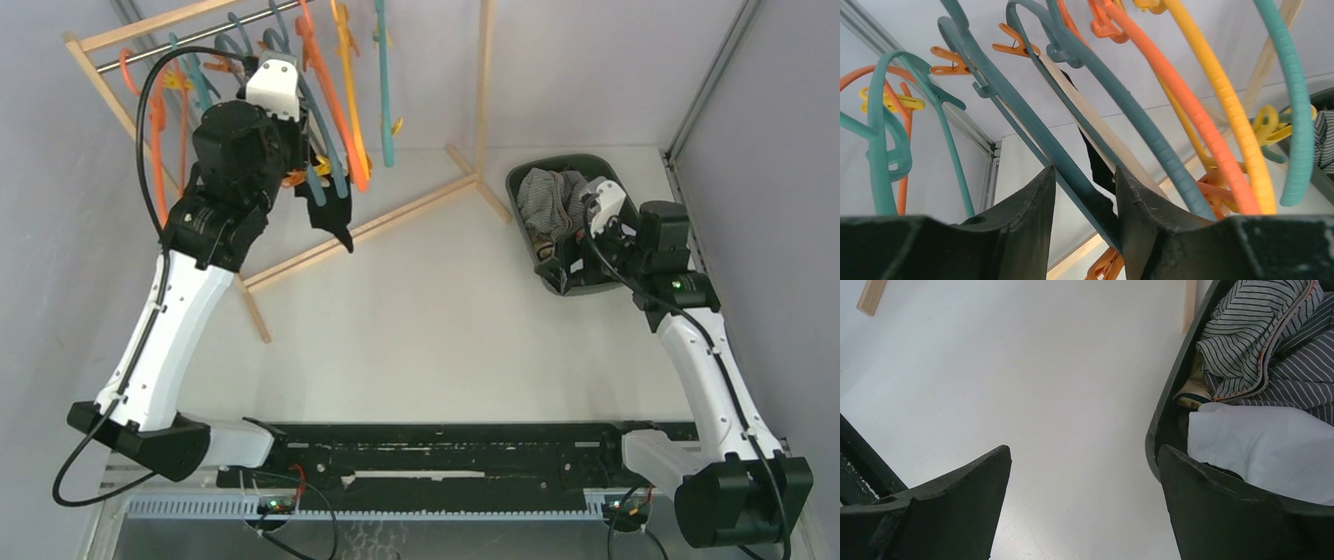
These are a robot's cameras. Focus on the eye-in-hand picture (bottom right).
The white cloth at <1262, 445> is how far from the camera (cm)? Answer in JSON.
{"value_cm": 24.1}
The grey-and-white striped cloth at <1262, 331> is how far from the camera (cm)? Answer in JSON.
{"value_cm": 27.9}
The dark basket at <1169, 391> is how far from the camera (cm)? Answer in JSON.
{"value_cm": 30.9}
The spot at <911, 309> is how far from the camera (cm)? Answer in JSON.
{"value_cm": 48.8}
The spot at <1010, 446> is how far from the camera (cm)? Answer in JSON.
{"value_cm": 38.6}
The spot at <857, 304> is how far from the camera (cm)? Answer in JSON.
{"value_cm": 51.3}
